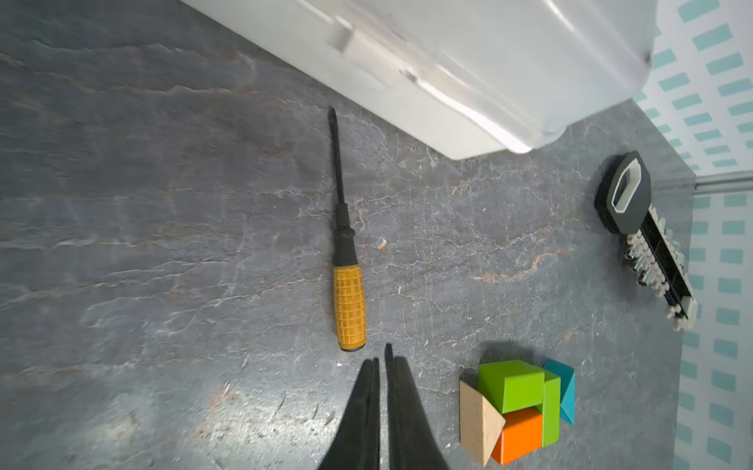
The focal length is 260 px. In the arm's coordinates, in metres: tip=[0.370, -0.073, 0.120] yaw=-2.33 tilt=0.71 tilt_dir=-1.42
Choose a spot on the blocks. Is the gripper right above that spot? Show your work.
Blocks: pixel (517, 407)
Going straight down, the gripper lands at: (311, 314)
Error right in the picture ≈ 0.186 m
Error up in the picture ≈ -0.093 m
Picture right, in the arm's axes = (cos(yaw), sin(yaw)) = (cos(-2.33), sin(-2.33)) = (-0.688, -0.725)
Picture up, in the arm's axes = (-sin(yaw), cos(yaw)) = (0.725, -0.688)
Move = error right · picture right + error up · picture up = 0.186 · (-0.688, -0.725) + (-0.093) · (0.725, -0.688) = (-0.195, -0.071) m
Target = tip + move = (0.370, -0.073) + (-0.195, -0.071) = (0.175, -0.144) m
Length of the move = √((-0.195)² + (-0.071)²) = 0.208 m
Lined up (within 0.02 m)? 0.208 ≥ 0.02, so no
